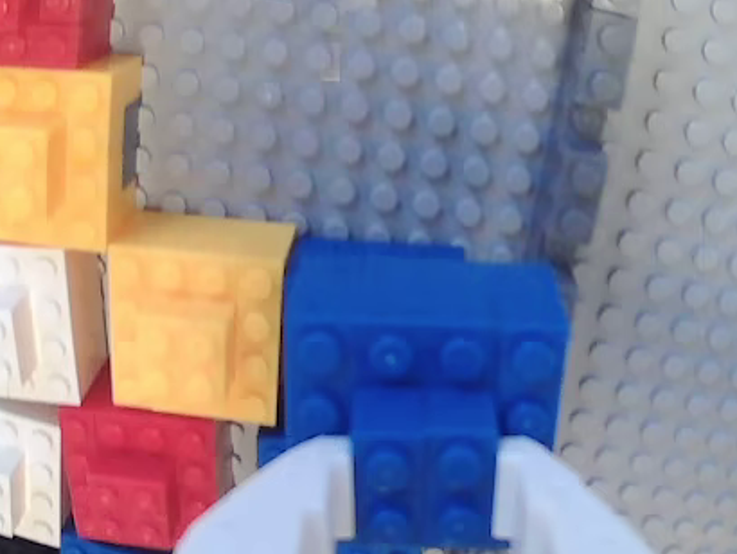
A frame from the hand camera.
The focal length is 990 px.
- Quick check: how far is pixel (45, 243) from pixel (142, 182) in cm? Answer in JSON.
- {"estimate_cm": 2.7}
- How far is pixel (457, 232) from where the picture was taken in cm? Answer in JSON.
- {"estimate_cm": 19.0}
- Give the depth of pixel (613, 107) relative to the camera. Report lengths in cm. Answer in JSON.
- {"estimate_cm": 15.9}
